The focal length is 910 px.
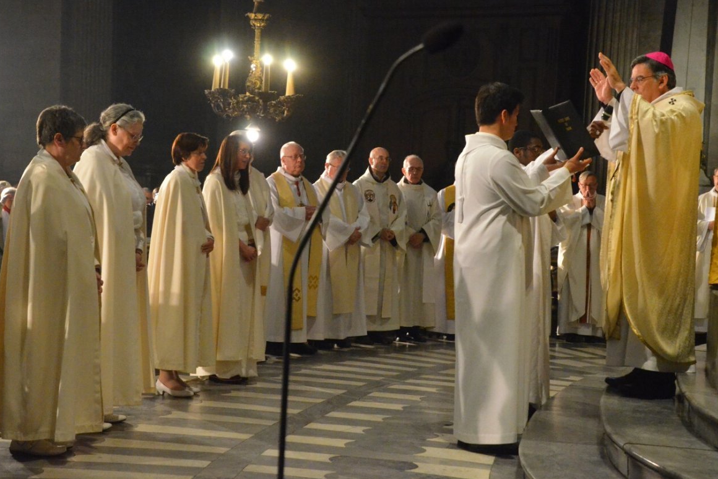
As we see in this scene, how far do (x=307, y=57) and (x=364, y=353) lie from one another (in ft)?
26.4

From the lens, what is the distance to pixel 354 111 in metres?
15.5

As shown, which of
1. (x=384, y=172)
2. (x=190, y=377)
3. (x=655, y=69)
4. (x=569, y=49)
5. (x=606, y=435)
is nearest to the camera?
(x=606, y=435)

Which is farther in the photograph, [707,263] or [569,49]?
[569,49]

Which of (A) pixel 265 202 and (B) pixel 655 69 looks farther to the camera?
(A) pixel 265 202

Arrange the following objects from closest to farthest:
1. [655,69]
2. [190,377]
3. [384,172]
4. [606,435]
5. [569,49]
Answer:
1. [606,435]
2. [655,69]
3. [190,377]
4. [384,172]
5. [569,49]

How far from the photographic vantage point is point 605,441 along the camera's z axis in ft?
14.1

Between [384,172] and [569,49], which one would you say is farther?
[569,49]

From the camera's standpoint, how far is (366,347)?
9.48 metres

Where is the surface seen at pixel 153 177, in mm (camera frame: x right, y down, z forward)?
(-3531, -1057, 15618)

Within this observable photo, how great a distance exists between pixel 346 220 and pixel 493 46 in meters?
6.62

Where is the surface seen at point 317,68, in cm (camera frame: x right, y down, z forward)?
(-71, -296, 1573)

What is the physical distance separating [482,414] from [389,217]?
526 cm

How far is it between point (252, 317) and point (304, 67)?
9.21 meters

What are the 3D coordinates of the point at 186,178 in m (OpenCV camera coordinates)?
(-1.22, -0.43, 6.44)

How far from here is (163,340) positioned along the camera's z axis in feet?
20.7

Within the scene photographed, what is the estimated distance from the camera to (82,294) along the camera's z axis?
4.73 meters

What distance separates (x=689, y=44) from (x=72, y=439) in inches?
297

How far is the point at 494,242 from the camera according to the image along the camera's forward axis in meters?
4.80

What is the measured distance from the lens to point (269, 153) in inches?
625

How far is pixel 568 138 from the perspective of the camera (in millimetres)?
4889

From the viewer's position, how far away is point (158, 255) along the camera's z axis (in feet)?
21.1

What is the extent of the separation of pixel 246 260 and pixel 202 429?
6.69 ft
